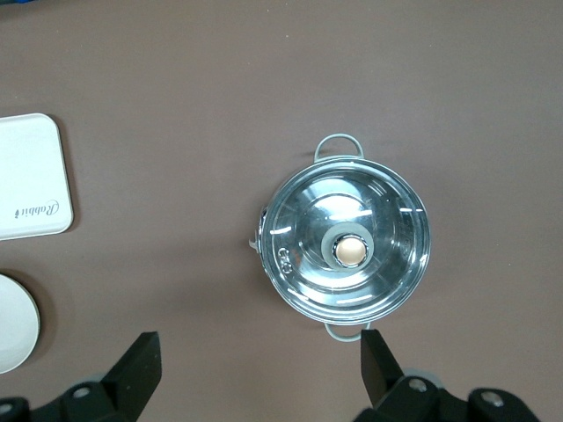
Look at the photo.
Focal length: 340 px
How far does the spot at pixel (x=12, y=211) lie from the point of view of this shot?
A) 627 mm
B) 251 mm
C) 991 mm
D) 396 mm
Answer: A
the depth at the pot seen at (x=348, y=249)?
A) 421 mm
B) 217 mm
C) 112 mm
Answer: A
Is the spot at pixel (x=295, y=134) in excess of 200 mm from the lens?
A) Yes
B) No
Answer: A
